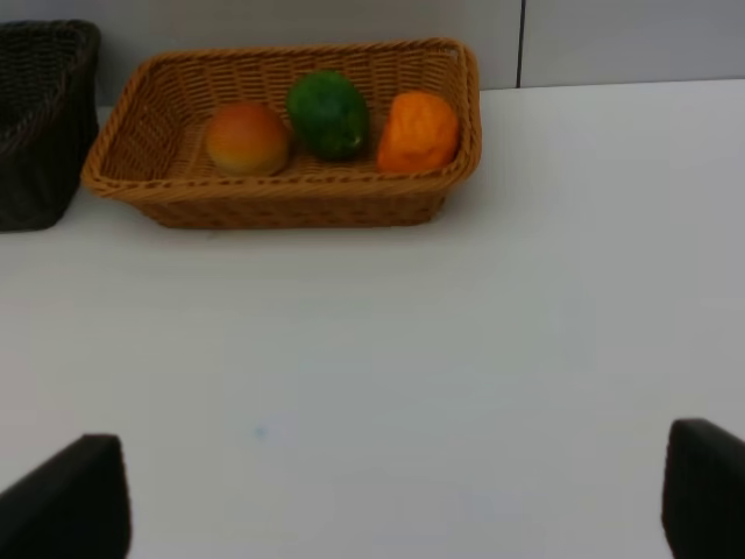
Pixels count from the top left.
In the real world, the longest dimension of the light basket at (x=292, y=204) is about 11.9in.
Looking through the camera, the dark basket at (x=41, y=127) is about 21.6in away.
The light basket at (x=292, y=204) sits 21.6in from the camera.
